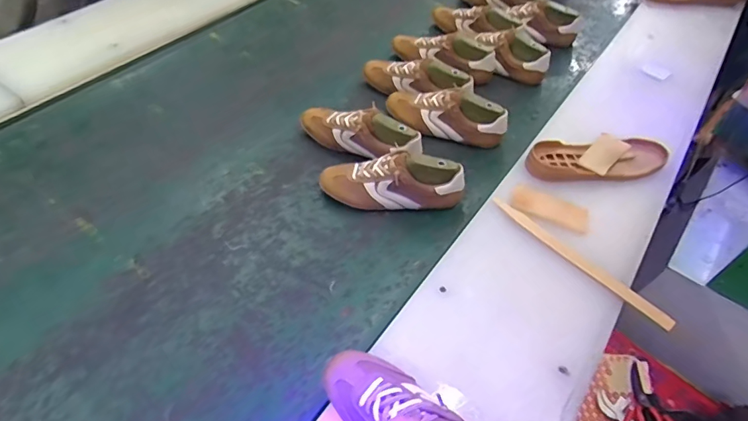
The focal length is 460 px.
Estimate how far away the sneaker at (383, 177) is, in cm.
81.0
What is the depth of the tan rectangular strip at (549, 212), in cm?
75.8
